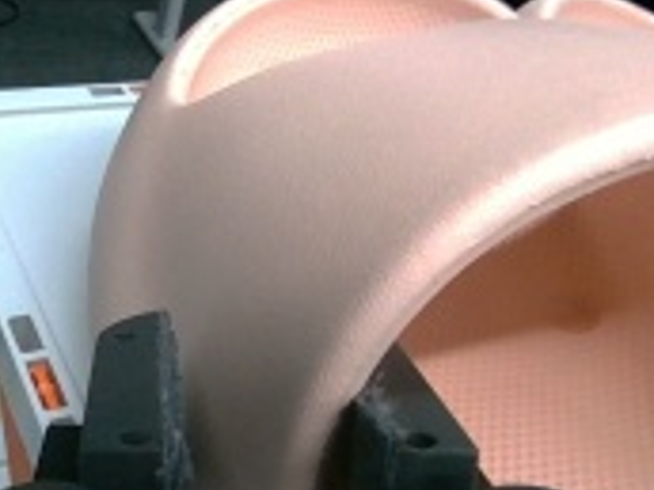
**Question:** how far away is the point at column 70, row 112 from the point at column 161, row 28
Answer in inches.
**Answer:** 76.3

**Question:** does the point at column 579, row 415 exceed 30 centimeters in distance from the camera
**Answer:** no

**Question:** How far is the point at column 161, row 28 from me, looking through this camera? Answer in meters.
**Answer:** 2.057

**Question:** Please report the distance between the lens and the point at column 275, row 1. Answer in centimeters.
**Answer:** 18.3

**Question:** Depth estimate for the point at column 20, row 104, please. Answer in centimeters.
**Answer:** 21.2

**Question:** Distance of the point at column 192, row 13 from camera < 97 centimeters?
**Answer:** no

